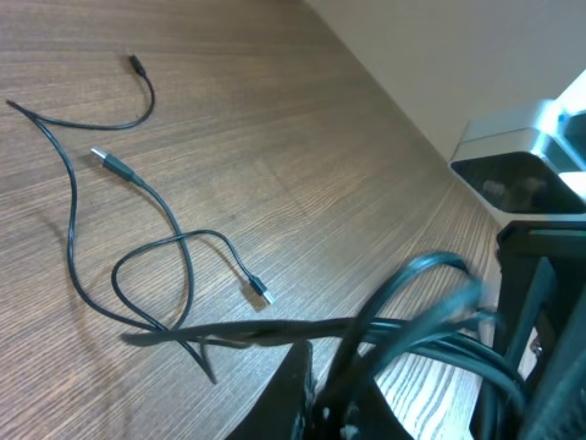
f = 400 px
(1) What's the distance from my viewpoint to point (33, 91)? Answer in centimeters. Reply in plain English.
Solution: Approximately 36.6cm.
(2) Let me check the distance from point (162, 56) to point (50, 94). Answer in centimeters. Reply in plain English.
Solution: Roughly 15.6cm.
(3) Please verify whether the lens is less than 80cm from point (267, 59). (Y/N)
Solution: Y
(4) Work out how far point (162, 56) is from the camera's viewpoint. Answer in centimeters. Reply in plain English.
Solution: Depth: 49.0cm.
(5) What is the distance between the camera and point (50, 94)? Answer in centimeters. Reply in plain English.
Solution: Roughly 37.4cm from the viewpoint.
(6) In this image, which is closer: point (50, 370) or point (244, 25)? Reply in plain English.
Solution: Point (50, 370), it seems.
